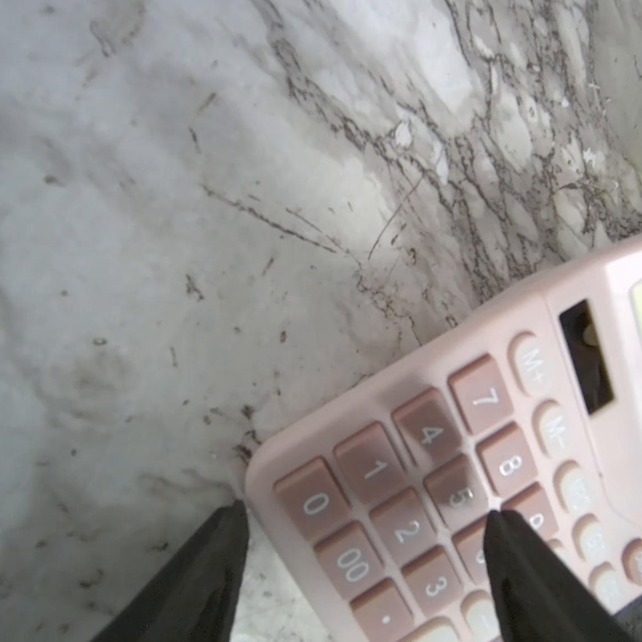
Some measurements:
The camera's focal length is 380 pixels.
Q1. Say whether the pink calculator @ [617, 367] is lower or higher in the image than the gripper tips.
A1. Higher.

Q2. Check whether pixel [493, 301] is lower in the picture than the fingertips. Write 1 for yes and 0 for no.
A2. 0.

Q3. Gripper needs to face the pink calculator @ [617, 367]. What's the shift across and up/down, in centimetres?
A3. 6.6 centimetres right; 3.2 centimetres up.

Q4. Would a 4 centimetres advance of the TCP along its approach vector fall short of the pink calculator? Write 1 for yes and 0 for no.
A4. 0

